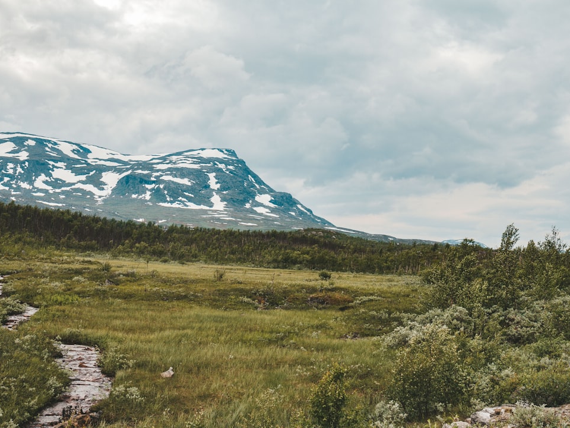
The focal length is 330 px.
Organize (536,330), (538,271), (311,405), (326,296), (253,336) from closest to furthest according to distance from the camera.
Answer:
(311,405) < (536,330) < (253,336) < (538,271) < (326,296)

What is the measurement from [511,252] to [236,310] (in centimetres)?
2638

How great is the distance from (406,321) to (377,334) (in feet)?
7.86

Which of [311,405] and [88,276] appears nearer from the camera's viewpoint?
[311,405]

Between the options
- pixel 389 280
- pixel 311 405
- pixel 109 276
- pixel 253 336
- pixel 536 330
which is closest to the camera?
pixel 311 405

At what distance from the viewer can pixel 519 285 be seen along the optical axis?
83.2 ft

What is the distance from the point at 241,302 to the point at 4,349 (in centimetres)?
2460

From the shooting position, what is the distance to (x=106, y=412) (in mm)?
10957

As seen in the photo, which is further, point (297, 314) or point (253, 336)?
point (297, 314)

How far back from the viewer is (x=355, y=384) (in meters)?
14.1

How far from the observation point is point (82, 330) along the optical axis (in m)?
20.0

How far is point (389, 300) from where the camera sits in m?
36.7

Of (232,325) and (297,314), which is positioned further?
(297,314)

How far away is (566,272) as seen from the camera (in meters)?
34.2

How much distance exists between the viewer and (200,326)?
2378 cm

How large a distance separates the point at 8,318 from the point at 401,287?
4968 cm

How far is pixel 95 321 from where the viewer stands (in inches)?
914

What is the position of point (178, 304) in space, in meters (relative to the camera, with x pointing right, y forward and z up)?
(-10.79, 33.71, -9.19)

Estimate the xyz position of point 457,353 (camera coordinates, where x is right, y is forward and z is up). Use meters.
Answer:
(6.38, 11.91, -5.19)

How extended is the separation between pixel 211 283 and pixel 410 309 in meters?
27.3

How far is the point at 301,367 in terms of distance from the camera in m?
15.7

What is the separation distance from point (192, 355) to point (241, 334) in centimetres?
591

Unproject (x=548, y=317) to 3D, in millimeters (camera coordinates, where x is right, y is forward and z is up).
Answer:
(13568, 16406, -5349)
